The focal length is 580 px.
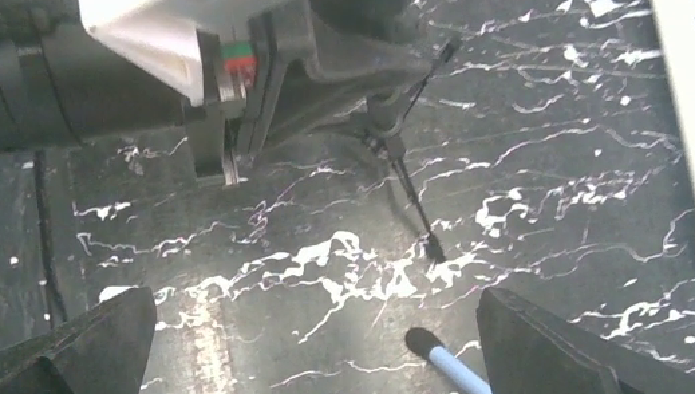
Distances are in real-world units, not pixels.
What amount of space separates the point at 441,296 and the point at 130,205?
252 millimetres

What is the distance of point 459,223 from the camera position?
0.45 meters

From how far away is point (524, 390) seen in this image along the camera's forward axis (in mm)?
116

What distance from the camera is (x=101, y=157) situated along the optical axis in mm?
458

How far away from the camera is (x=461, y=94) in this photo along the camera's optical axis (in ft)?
1.54

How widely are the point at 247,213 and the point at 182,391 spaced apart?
0.14m

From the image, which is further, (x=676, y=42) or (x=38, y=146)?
(x=676, y=42)

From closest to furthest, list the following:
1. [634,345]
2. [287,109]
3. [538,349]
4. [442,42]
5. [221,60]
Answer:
[538,349]
[221,60]
[287,109]
[634,345]
[442,42]

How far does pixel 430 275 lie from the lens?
0.44 meters

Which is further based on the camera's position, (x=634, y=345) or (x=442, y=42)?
(x=442, y=42)

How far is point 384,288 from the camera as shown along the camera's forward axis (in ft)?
1.45

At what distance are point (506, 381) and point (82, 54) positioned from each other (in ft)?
0.44

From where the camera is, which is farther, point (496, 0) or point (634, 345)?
point (496, 0)

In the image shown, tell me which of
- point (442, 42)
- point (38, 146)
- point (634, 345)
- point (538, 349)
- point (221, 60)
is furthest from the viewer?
point (442, 42)

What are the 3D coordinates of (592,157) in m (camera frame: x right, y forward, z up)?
(0.191, 0.462, 0.030)

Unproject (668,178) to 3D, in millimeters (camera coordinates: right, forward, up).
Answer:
(249, 460, 14)

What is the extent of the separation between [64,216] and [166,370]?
5.79 inches

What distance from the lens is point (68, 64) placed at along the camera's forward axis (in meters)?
0.15

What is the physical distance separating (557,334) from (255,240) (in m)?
0.36

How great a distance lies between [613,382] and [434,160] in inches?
15.02

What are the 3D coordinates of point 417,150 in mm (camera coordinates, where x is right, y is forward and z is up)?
(54, 462, 36)

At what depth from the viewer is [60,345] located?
0.10 metres

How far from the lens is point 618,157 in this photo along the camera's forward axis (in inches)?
18.20
